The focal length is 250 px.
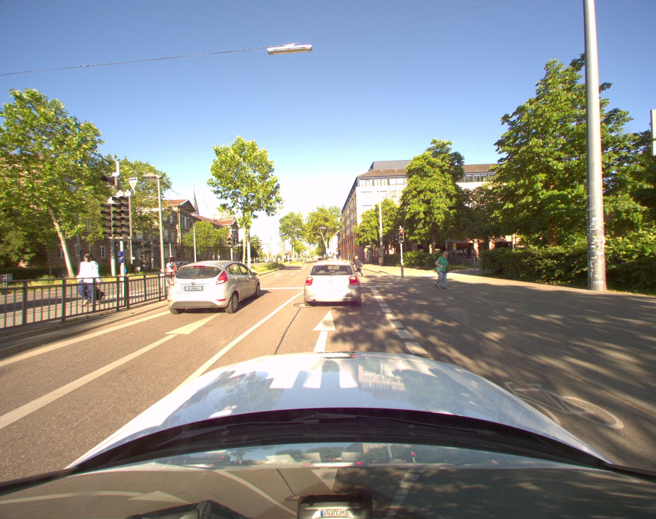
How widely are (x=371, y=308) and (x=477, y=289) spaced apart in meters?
5.26

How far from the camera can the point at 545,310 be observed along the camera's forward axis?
608 centimetres

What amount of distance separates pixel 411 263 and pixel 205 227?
58720 millimetres

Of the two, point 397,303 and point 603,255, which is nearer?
point 397,303

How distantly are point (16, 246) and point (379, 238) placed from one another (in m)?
46.6

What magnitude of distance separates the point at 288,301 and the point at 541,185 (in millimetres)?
12972

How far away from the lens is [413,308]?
700 cm

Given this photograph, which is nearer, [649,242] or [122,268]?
[649,242]

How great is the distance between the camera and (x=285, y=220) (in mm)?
62365

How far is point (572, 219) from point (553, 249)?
1.39 m

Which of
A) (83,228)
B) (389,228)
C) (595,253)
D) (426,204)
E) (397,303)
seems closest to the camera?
(397,303)

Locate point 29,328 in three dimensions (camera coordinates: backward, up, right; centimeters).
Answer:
(-489, -138, -603)

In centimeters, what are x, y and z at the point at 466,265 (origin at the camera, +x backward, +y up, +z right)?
(-2097, -66, 1144)

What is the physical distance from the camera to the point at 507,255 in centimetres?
1270

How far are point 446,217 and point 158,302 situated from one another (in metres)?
20.7

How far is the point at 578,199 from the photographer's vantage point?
10223 millimetres

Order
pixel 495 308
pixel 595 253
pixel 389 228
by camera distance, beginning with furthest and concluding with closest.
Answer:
pixel 389 228 → pixel 595 253 → pixel 495 308

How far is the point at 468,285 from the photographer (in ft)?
35.5

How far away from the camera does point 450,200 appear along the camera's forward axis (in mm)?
22941

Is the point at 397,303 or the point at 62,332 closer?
the point at 62,332

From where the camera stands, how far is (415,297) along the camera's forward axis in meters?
8.73

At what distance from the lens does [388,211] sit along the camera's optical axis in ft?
128

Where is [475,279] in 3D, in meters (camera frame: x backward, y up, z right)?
(-13.15, -1.13, 7.63)
